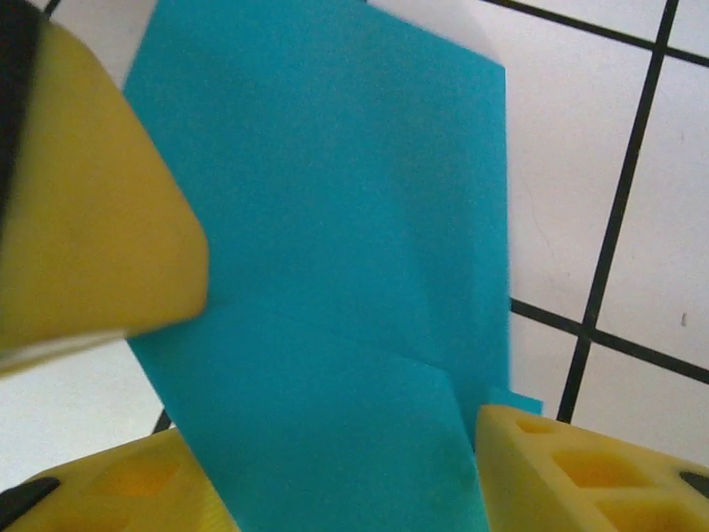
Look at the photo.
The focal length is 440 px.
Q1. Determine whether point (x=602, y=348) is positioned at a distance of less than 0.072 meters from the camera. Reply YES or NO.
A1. NO

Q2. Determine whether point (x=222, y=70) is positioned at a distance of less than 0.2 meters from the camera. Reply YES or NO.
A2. YES

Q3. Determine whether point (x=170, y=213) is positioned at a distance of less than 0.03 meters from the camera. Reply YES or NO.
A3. NO

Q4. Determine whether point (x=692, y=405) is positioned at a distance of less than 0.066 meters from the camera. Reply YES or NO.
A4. NO

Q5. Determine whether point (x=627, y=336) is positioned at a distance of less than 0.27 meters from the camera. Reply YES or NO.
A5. YES

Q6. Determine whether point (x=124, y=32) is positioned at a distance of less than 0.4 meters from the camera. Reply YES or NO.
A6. YES

